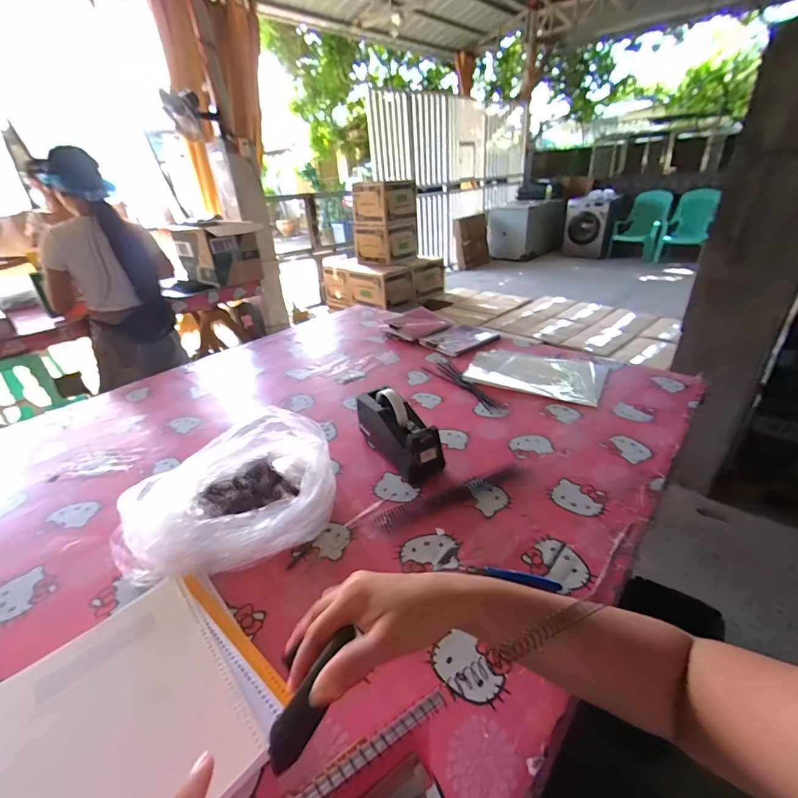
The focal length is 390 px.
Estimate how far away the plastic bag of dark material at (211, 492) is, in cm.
62.5
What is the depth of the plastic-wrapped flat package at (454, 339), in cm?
126.5
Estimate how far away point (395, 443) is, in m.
0.706
